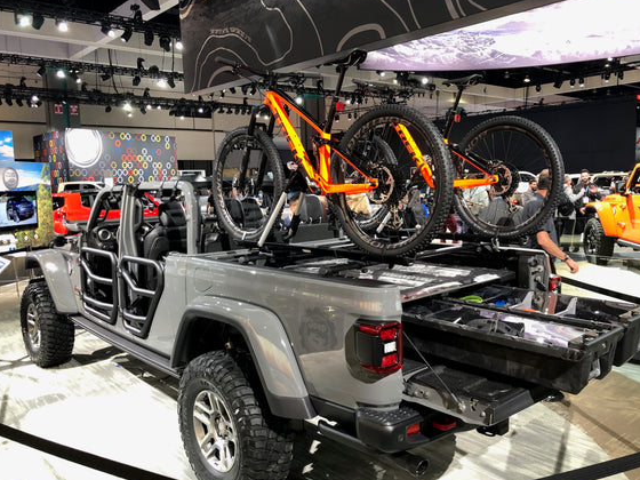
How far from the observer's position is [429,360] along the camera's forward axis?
103 inches

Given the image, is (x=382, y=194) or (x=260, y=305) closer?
(x=260, y=305)

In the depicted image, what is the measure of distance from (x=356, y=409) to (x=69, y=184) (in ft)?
51.7

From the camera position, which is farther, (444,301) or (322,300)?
(444,301)

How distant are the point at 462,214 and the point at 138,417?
2.88 metres

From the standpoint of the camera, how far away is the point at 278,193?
363 centimetres

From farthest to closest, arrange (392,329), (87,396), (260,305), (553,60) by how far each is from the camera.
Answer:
1. (553,60)
2. (87,396)
3. (260,305)
4. (392,329)

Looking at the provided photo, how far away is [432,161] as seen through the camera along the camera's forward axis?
289 centimetres

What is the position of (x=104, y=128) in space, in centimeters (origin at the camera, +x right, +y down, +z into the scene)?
(-963, -498, 2319)

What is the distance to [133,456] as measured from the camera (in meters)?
3.29

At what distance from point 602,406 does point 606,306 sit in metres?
1.60

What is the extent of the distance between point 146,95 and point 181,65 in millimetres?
2716

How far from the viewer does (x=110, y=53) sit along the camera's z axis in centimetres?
1648

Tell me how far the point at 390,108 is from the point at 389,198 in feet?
1.82

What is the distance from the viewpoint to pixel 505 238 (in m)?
3.70

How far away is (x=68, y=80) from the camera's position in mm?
19772

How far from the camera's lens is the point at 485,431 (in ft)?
8.16

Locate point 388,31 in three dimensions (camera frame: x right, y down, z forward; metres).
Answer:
(0.55, -1.69, 4.21)

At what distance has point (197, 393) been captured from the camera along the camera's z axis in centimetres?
289

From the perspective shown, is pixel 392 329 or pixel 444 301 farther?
pixel 444 301

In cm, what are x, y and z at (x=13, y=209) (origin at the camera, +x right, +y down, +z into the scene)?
(-477, -47, 805)

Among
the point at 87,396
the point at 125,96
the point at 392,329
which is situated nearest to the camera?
the point at 392,329

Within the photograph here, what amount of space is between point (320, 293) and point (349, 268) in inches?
37.9
